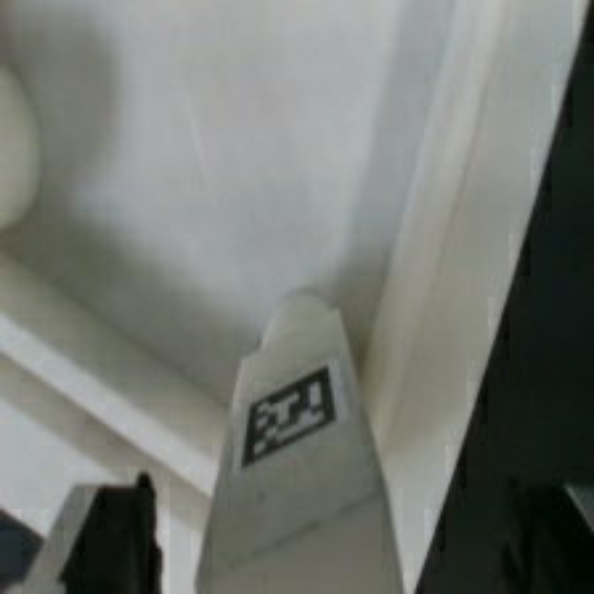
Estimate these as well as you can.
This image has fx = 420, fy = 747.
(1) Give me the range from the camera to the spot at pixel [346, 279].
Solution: roughly 152 mm
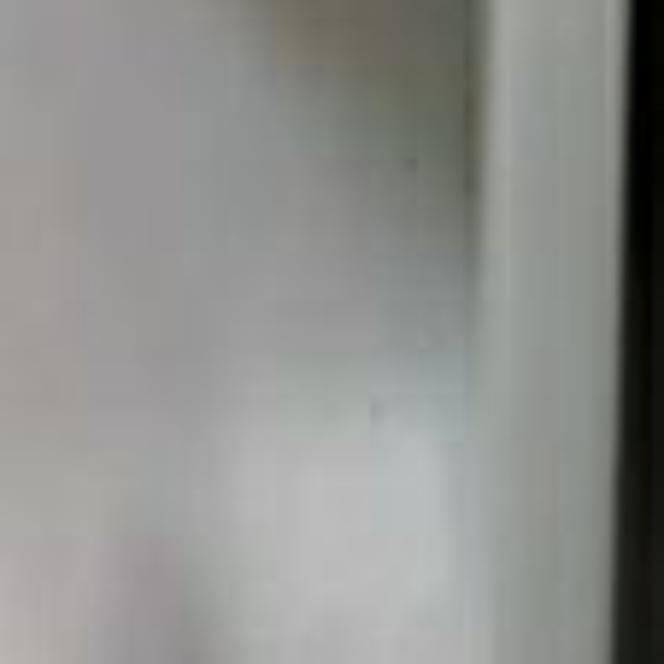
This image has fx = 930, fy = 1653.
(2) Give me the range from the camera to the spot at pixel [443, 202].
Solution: roughly 83 mm
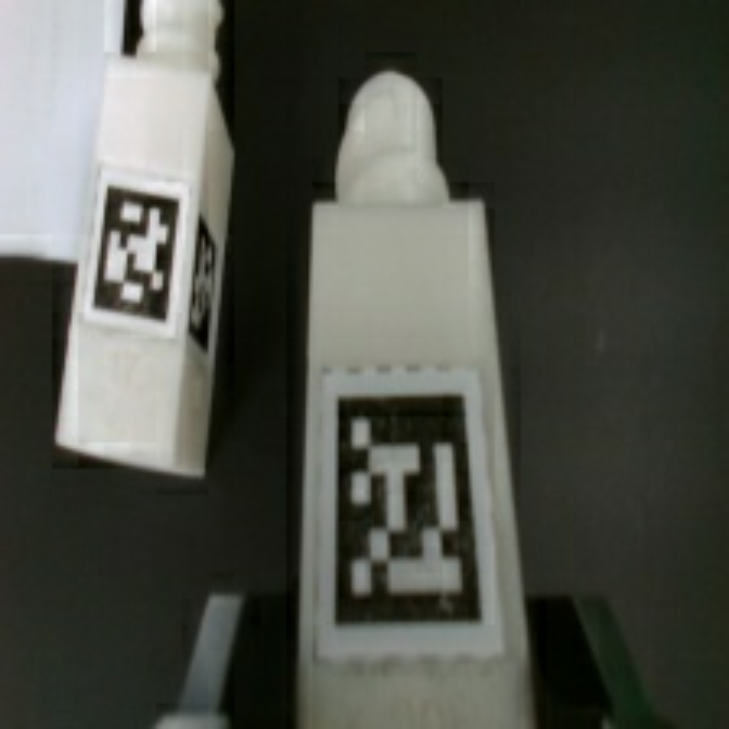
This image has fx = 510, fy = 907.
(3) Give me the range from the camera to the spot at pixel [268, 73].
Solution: roughly 178 mm
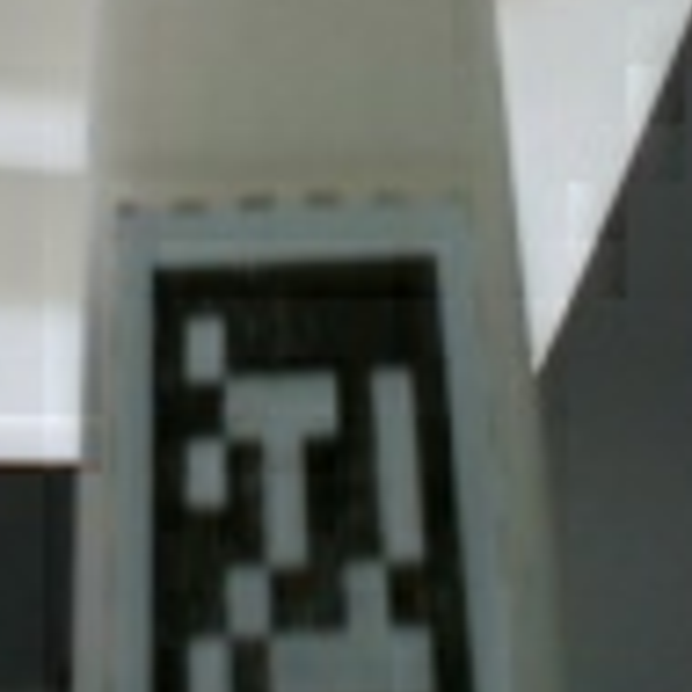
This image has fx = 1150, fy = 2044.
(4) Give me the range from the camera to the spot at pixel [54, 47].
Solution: roughly 125 mm
